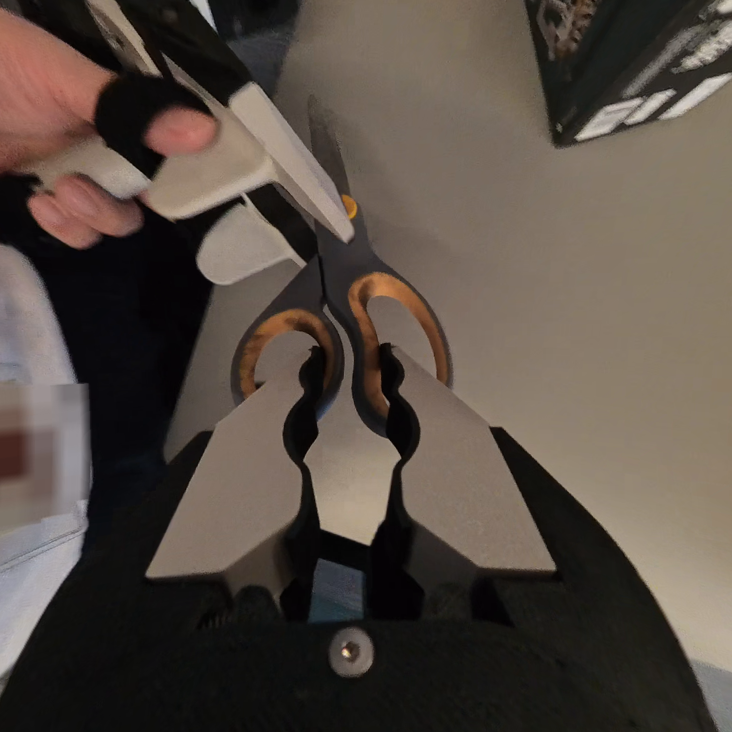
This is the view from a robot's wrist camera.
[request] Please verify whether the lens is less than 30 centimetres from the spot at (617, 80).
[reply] yes
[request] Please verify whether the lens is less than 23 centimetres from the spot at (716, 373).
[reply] no
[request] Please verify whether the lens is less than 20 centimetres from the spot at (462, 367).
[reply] no
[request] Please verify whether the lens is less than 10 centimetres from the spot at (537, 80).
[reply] no
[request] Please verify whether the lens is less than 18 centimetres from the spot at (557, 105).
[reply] no
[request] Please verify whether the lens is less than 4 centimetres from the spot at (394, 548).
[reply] no
